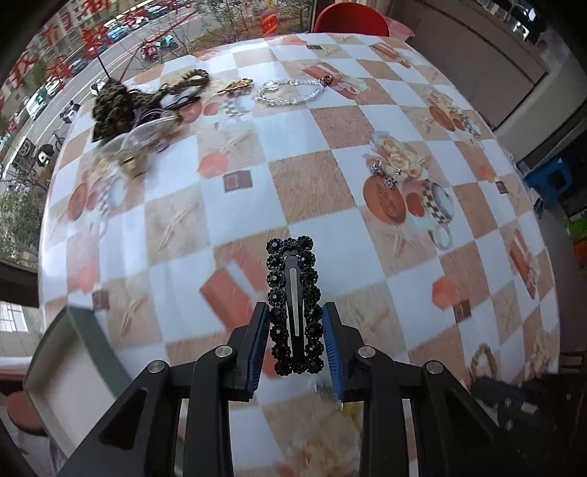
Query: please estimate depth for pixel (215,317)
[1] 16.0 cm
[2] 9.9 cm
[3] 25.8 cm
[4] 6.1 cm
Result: 1
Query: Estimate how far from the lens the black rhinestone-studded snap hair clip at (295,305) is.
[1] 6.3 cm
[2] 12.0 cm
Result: 2
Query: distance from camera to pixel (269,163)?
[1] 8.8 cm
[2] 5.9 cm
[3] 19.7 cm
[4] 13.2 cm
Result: 3
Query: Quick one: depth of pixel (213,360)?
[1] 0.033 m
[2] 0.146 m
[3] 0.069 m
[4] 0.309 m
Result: 3
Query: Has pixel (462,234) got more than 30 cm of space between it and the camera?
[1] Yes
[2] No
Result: 2
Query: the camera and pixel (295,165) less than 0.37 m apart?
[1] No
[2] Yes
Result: 2
